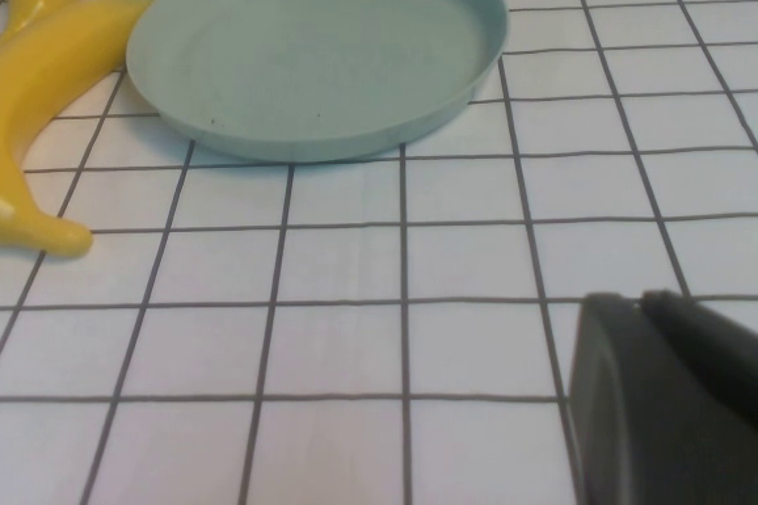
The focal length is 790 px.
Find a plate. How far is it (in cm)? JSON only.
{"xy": [325, 49], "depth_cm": 40.5}
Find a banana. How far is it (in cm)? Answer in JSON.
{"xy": [4, 99], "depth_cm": 34.0}
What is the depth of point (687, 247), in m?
0.296
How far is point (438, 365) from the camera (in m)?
0.265
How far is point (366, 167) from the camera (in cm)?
34.2
